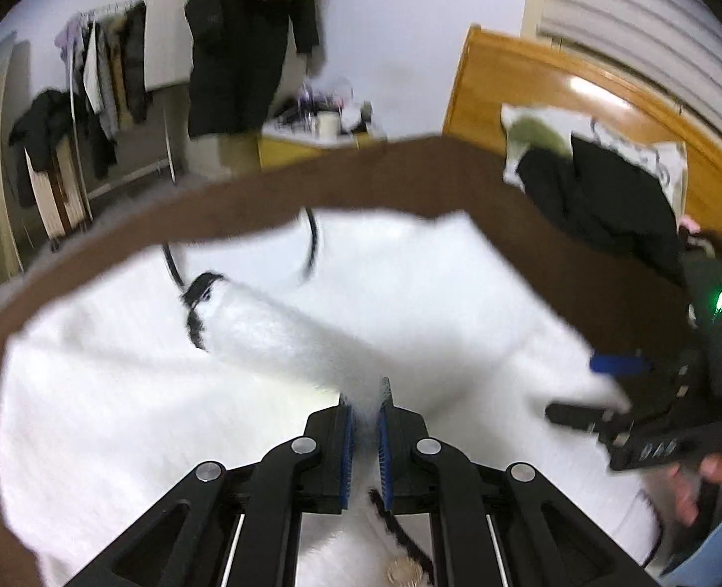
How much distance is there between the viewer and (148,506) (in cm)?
11.1

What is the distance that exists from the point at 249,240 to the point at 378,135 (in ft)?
3.776

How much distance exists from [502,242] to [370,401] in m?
0.383

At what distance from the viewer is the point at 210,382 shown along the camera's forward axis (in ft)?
0.594

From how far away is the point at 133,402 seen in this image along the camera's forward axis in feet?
0.519

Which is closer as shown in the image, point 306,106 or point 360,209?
point 360,209

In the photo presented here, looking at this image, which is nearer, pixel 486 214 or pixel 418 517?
pixel 418 517

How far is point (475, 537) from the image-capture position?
1.62 inches

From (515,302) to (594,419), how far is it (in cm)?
16.8

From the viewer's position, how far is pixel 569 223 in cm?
52.8

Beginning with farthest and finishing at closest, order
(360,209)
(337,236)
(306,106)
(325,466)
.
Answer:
(306,106) → (360,209) → (337,236) → (325,466)

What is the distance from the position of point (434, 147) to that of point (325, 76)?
1029 millimetres

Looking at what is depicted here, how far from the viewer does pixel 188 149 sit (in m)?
1.550

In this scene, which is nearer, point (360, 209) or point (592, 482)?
point (592, 482)

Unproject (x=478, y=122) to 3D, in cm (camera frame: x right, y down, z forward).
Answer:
(41.0, -61.3, 91.4)

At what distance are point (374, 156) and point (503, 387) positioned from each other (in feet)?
1.798

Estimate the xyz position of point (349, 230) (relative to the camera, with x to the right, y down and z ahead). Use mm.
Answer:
(-13, -71, 344)

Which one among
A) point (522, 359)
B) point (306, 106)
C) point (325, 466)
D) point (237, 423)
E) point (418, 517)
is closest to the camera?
point (325, 466)

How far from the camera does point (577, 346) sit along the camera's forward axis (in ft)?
0.844

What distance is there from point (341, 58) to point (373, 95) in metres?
0.298

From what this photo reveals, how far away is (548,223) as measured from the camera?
52.7cm

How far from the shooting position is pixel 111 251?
276 mm

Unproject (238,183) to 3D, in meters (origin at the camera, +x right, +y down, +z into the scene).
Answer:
(-0.189, -0.175, 0.434)
